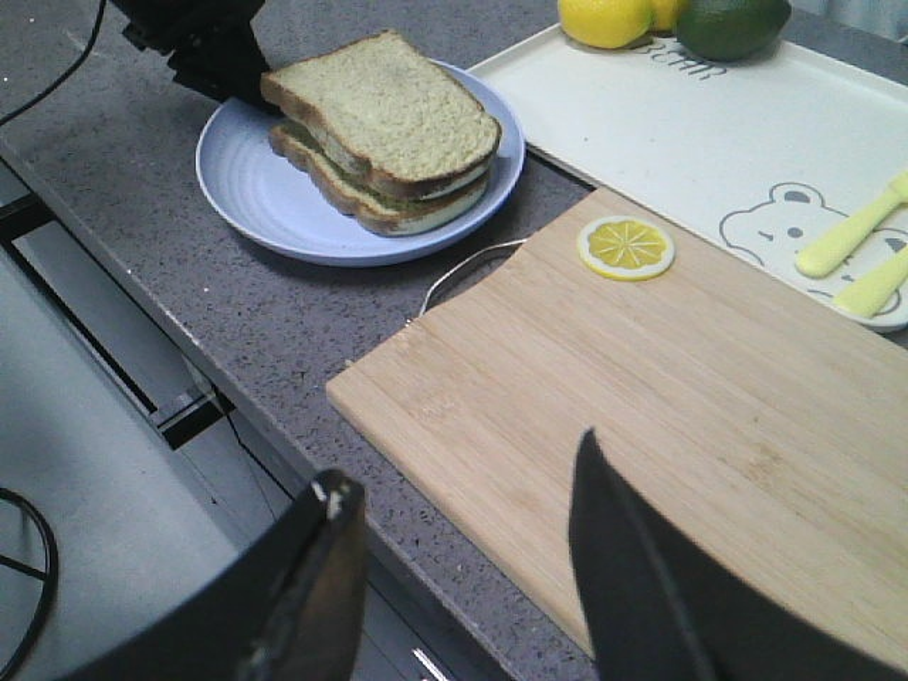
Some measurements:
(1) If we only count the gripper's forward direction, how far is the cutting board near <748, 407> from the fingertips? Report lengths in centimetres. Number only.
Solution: 21.8
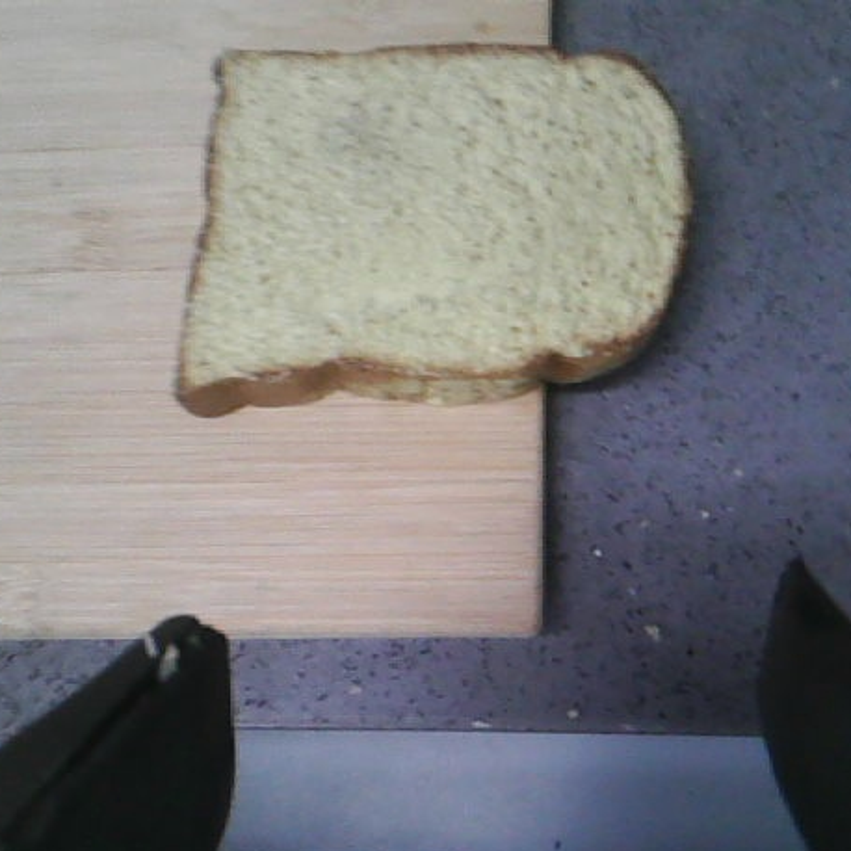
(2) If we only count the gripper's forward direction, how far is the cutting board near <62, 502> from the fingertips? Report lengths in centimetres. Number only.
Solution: 13.8
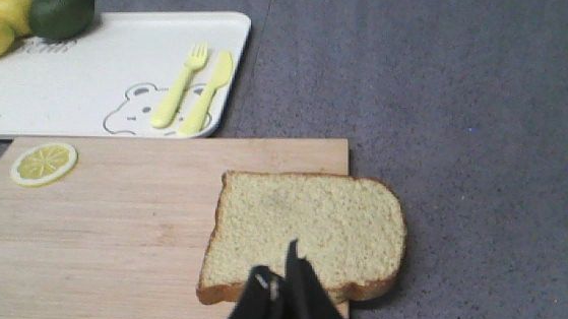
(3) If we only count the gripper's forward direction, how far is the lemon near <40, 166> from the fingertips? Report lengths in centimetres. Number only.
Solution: 33.2
